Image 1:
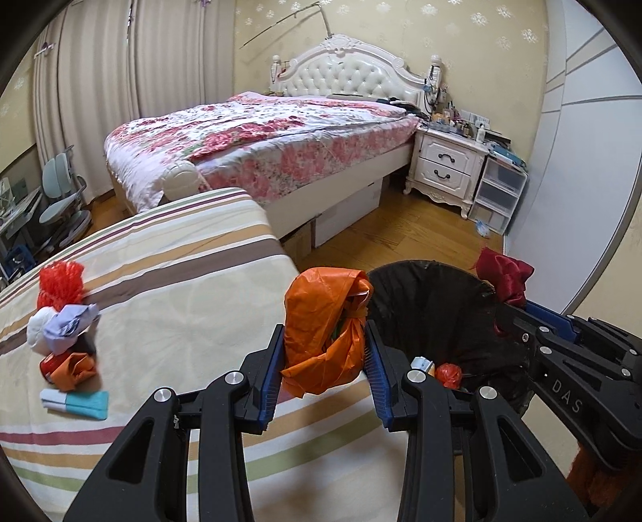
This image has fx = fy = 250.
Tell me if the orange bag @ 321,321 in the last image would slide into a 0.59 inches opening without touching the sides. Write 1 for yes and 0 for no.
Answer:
0
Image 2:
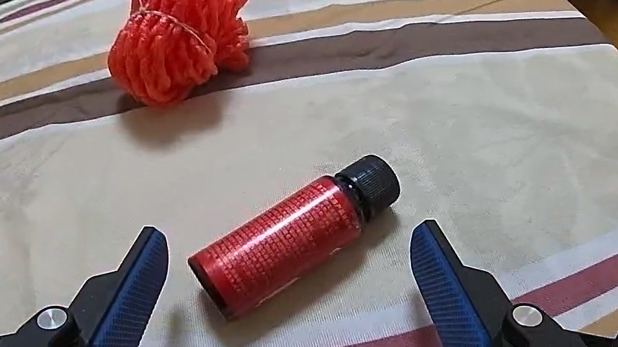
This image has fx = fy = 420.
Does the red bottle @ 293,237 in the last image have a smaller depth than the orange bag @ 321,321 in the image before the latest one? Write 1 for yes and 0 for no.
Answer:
0
